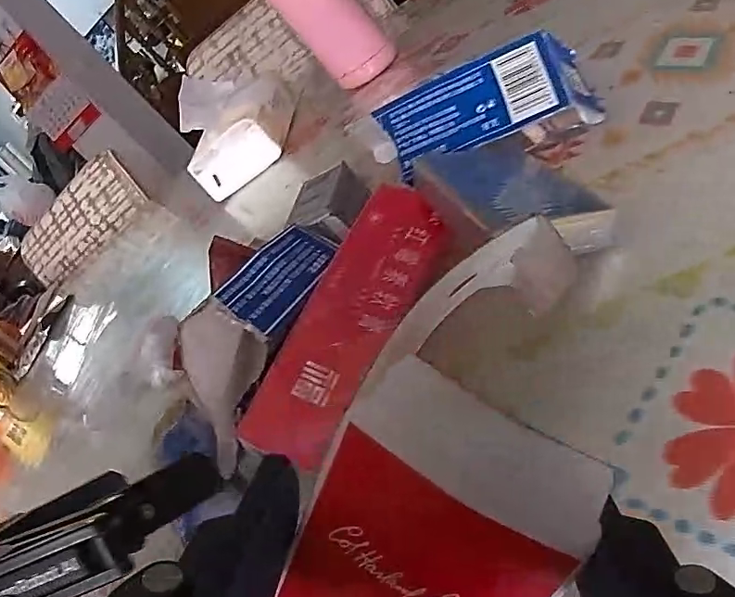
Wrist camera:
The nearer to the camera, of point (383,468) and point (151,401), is point (383,468).
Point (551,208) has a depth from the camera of 20.3 centimeters.
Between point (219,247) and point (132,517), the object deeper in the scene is point (219,247).
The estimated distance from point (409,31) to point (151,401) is 45.2 centimeters.
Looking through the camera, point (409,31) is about 57.1 centimeters away.
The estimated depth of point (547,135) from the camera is 28.3 centimeters.
